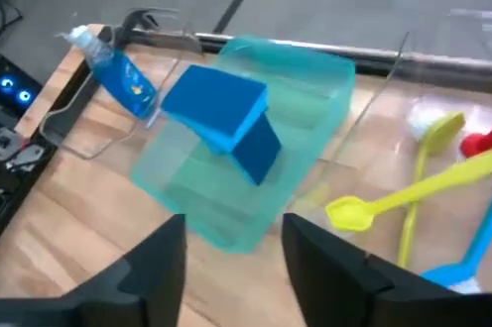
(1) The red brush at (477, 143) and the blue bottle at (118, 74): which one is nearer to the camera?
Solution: The red brush.
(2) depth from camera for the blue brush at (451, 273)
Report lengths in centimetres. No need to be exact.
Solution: 27 centimeters.
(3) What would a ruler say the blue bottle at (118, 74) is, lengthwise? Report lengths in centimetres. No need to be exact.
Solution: 17 centimeters.
